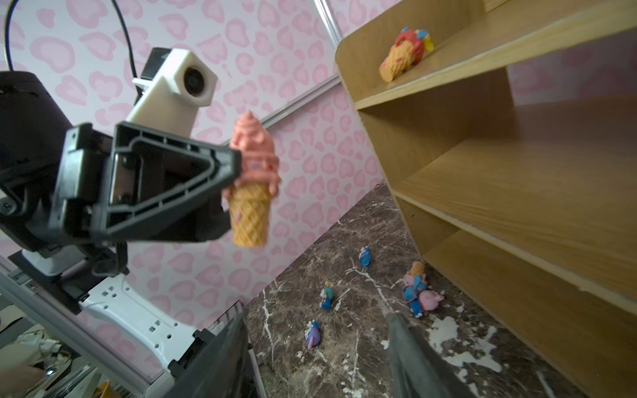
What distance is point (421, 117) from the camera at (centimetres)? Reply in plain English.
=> Point (421, 117) appears at a camera distance of 37.0 centimetres.
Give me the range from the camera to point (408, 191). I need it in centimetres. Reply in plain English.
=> The depth of point (408, 191) is 35.6 centimetres.
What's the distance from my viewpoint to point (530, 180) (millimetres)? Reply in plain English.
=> Along the camera's viewing axis, point (530, 180) is 242 millimetres out.
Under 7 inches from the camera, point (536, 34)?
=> yep
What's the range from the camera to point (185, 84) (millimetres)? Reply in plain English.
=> Point (185, 84) has a depth from the camera of 178 millimetres.
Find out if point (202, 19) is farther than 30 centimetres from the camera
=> yep
